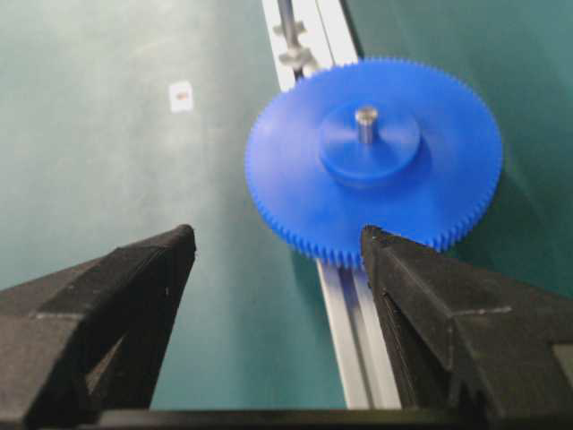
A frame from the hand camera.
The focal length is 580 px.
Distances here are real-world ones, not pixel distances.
The direct distance between the point at <541, 133> and the point at <185, 256> works out to 0.296 meters.
A string stretched from the point at <54, 346> to the point at <486, 237> would measure 0.294 meters.
The Euclidean distance from the point at <104, 155> to the point at <150, 350> measures 0.316 meters.
The point at <104, 155> appears at a camera distance of 0.416 meters.
